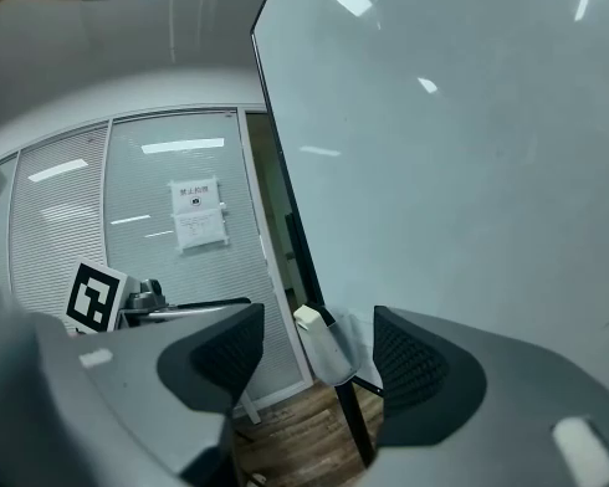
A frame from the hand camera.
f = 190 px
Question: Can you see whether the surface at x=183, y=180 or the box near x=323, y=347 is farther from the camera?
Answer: The surface at x=183, y=180.

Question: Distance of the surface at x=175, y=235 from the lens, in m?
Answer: Approximately 1.092 m.

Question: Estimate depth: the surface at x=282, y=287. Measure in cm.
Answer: Approximately 132.1 cm.

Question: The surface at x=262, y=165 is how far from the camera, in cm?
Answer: Approximately 138.8 cm.

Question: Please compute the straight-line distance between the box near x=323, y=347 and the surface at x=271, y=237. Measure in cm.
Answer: Approximately 116.2 cm.

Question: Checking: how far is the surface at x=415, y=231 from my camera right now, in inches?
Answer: Approximately 6.1 in.

